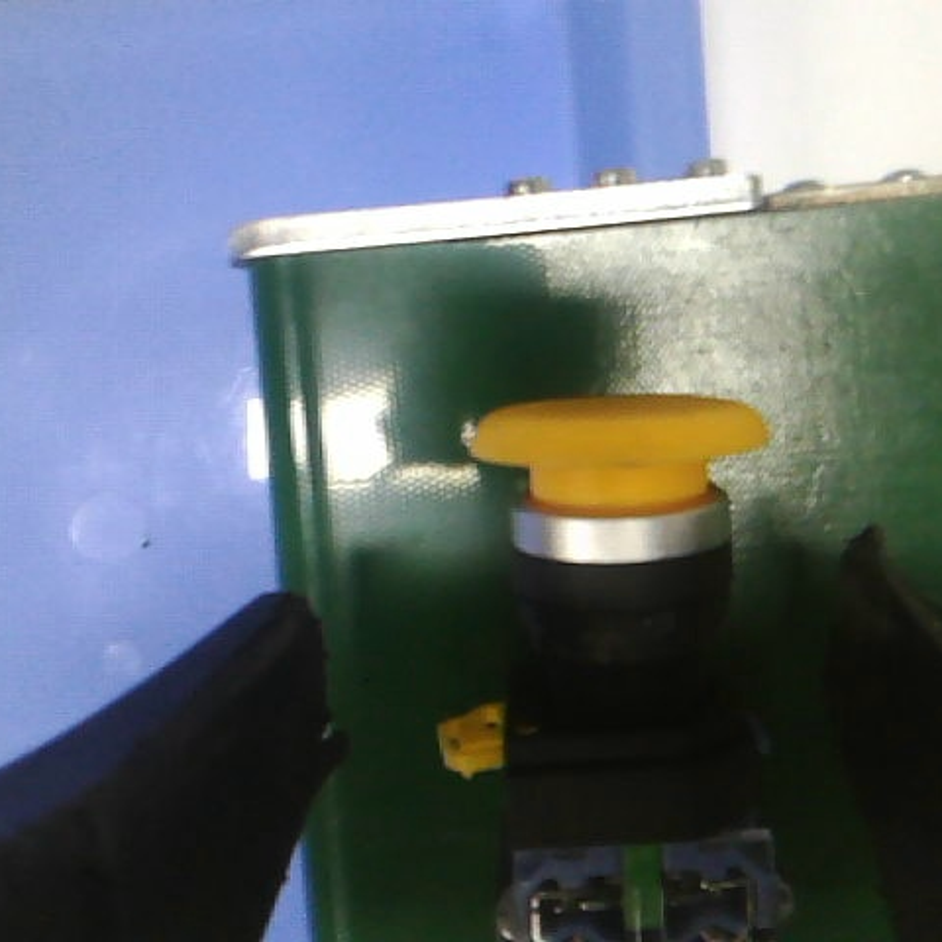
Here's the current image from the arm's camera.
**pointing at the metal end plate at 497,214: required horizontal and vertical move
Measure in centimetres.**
1 left, then 5 up

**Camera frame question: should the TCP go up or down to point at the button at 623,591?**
up

